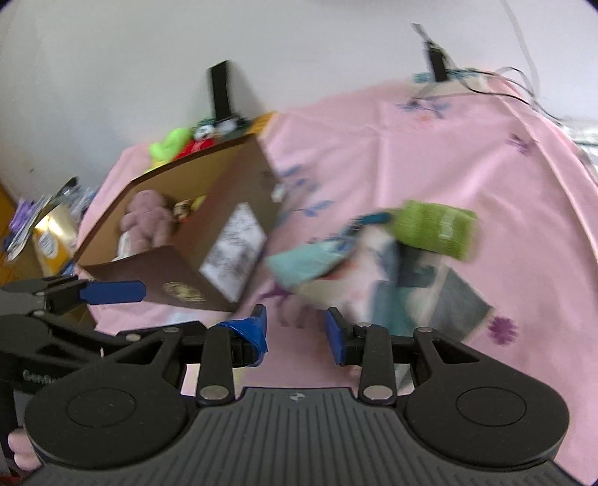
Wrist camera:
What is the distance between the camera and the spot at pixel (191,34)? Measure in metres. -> 0.564 metres
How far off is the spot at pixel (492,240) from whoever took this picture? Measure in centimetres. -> 23.0 centimetres
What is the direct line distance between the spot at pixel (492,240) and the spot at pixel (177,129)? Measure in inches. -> 34.1 inches
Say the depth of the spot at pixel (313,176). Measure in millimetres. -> 434 millimetres
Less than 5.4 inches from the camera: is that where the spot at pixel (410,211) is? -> no
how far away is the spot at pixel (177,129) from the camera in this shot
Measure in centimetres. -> 77.0 centimetres
